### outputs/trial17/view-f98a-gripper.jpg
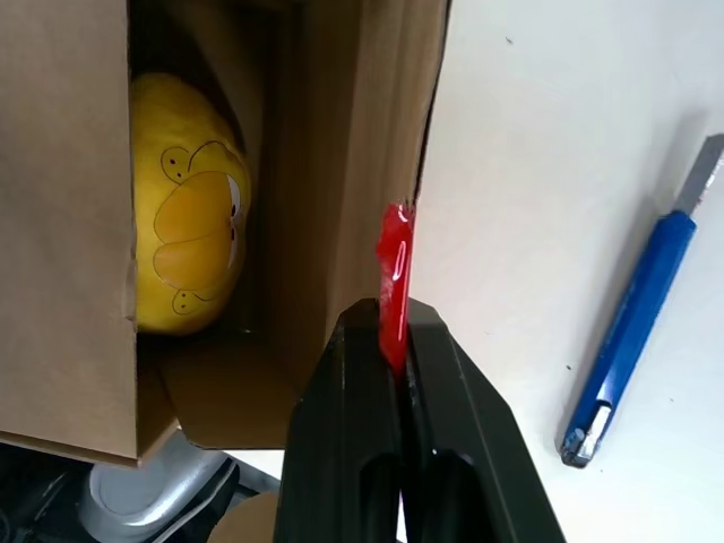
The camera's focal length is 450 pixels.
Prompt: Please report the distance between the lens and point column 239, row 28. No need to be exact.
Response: That's 17 centimetres.

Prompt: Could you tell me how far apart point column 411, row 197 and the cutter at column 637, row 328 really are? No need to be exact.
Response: I'd say 17 centimetres.

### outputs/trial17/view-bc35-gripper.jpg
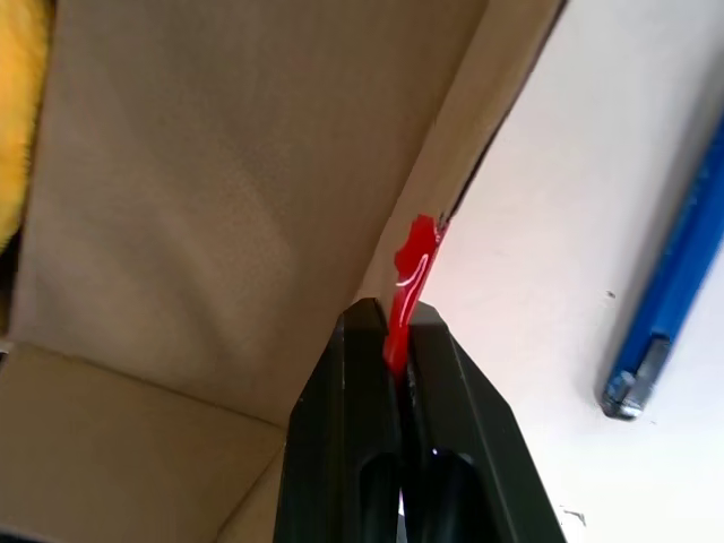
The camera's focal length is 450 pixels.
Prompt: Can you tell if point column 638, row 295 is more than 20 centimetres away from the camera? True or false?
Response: false

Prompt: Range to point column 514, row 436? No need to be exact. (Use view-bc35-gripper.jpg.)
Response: It's about 6 centimetres away.

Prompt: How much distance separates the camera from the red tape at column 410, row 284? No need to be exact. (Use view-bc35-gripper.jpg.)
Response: About 7 centimetres from the camera.

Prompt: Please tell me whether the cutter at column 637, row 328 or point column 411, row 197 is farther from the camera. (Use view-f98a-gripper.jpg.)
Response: My answer is the cutter at column 637, row 328.

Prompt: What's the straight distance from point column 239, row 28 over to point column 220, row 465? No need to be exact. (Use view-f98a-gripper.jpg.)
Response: 37 centimetres

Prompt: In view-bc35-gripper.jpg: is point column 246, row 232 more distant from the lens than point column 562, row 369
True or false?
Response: false

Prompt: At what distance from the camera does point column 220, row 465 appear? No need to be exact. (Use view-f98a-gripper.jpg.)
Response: The depth is 41 centimetres.

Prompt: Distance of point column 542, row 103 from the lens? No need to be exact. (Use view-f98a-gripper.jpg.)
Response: I'd estimate 18 centimetres.

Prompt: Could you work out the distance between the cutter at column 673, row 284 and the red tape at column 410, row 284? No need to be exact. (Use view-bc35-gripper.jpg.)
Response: The distance is about 12 centimetres.

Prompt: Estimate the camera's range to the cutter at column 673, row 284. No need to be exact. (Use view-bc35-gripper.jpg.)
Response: I'd say 15 centimetres.

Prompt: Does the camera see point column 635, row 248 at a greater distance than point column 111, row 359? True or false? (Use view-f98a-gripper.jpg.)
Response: true

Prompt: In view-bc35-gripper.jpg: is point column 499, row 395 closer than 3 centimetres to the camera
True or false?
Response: false

